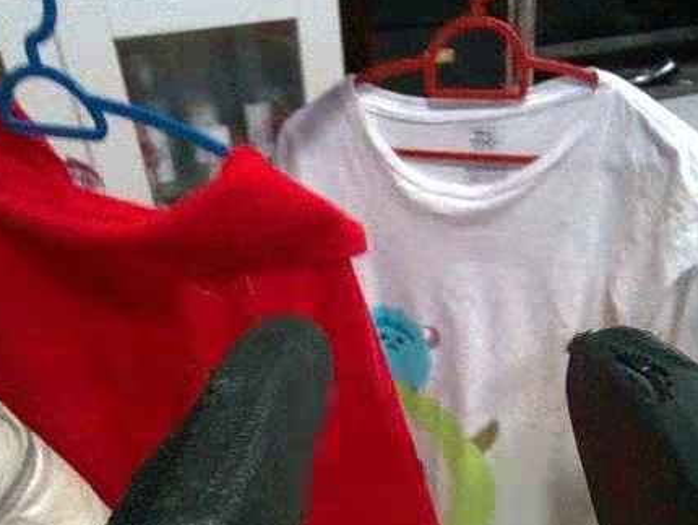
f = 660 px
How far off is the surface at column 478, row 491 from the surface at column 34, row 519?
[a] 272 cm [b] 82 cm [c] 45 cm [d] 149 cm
c
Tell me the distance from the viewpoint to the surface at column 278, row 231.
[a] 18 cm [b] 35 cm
b
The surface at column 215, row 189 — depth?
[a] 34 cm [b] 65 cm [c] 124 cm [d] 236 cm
a
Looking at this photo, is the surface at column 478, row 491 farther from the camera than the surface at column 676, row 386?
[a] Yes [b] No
a
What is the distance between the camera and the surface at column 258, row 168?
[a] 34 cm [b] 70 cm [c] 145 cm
a
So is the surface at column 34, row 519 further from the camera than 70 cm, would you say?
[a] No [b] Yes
a
